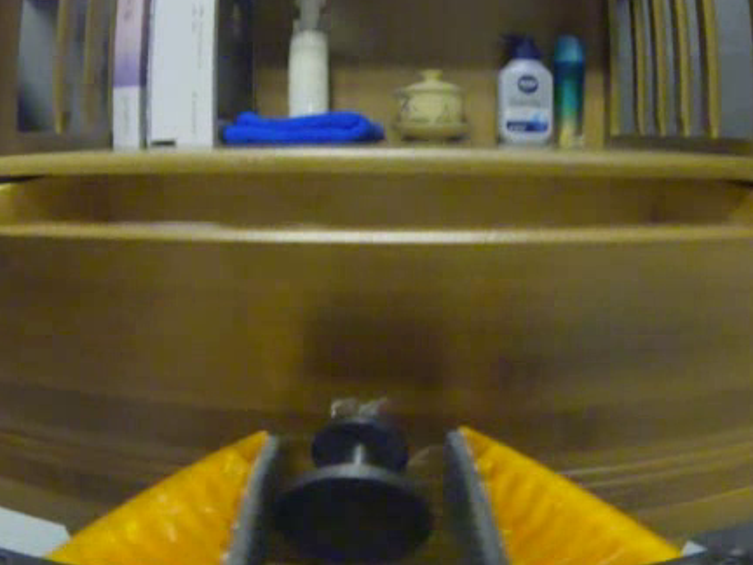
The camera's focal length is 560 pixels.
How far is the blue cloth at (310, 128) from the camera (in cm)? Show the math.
Physical size ≈ 14.4 cm
Edge pixels: (227, 128), (380, 128)
Size in pixels = 380 − 227 = 153 px
Distance from the camera = focal length × physical size / size in pixels = 560 × 14.4 / 153 = 52.7 cm
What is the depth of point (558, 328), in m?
0.143
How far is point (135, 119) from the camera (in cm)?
49.7
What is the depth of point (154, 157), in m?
0.313
